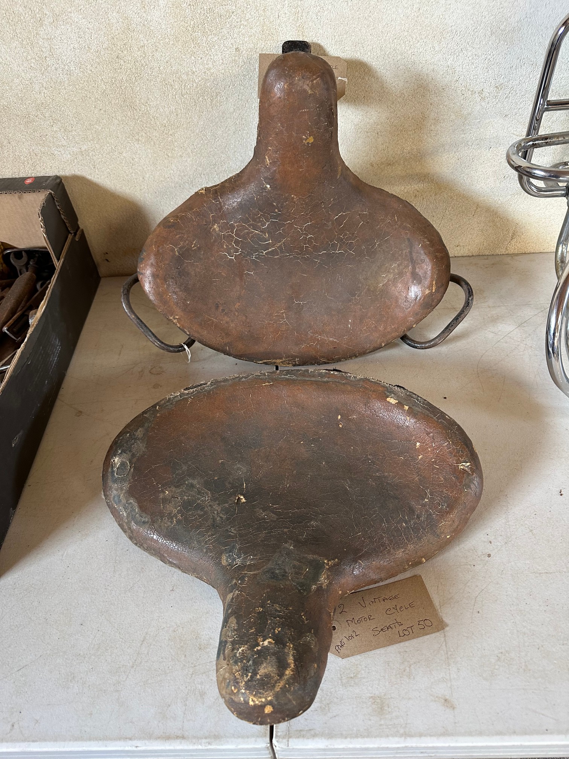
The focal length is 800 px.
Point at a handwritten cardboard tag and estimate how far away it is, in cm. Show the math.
Pixel: (383, 617)
Opposite edges: (333, 634), (432, 600)
Span in the image = sqrt((432 - 333)**2 + (634 - 600)**2) = 105 px
Actual span ~ 9.2 cm
Distance from the camera = focal length * actual span / span in the image = 800 * 9.2 / 105 = 70.1 cm
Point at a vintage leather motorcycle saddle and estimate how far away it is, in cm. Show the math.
Pixel: (290, 508)
Opposite edges: (171, 563), (454, 422)
Span in the image = sqrt((454 - 171)**2 + (563 - 422)**2) = 316 px
Actual span ~ 29.4 cm
Distance from the camera = focal length * actual span / span in the image = 800 * 29.4 / 316 = 74.4 cm
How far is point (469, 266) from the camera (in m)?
1.066
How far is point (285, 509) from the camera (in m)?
0.746
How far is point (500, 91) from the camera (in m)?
0.913
